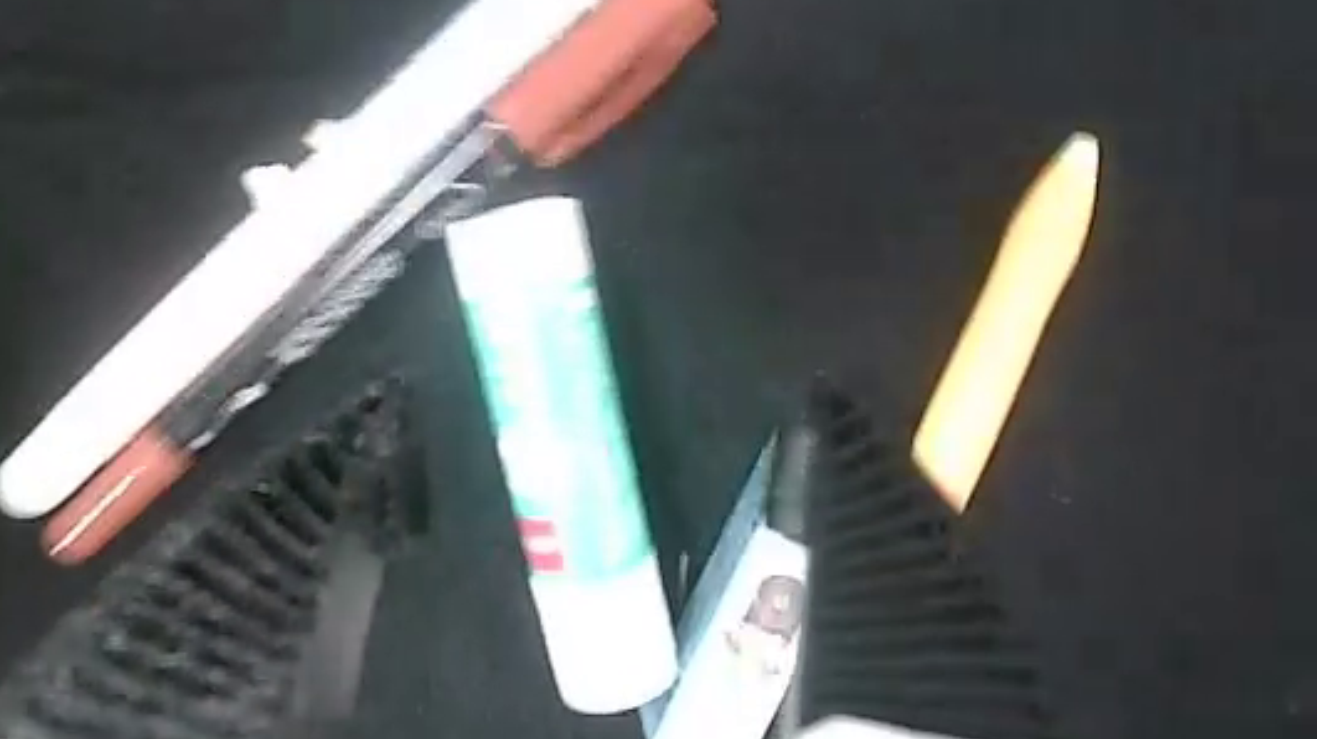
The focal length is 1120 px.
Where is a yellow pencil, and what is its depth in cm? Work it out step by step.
Location: (1008, 316)
Edge pixels: (976, 301), (1044, 332)
Size in pixels = sqrt((1044 - 976)**2 + (332 - 301)**2) = 75 px
Actual size ~ 1.2 cm
Depth = focal length * actual size / size in pixels = 1120 * 1.2 / 75 = 17.9 cm
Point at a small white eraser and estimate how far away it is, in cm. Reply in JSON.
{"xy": [722, 653], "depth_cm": 17.9}
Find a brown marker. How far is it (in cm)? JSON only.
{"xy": [586, 83], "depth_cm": 18.3}
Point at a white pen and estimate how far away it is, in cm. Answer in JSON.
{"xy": [353, 192], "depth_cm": 18.3}
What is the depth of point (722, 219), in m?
0.189
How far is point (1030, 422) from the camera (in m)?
0.192
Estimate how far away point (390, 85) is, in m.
0.185
